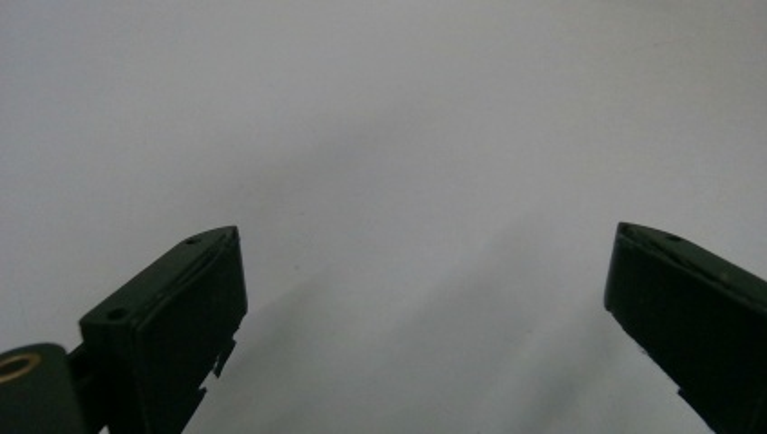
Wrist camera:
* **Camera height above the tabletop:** 113 millimetres.
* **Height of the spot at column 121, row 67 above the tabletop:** 0 millimetres.
